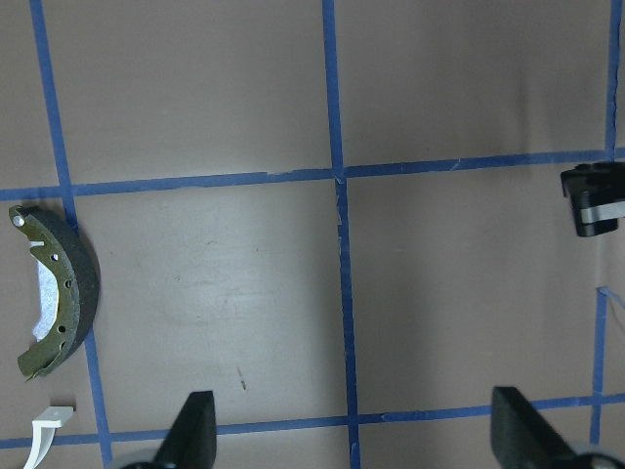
Operator: distance from camera to the spot at pixel x=179, y=293 (cm)? Format: JSON
Robot: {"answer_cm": 41.4}
Operator: What is the Euclidean distance between the spot at pixel x=407, y=177 and the spot at pixel x=179, y=293 (cm)? Format: JSON
Robot: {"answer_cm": 23.2}
Operator: Depth estimate for the spot at pixel x=365, y=377, please. Give it in cm. Format: JSON
Robot: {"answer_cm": 43.3}
Operator: Give me the depth of the spot at pixel x=20, y=76. Give it in cm. Format: JSON
Robot: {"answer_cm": 37.8}
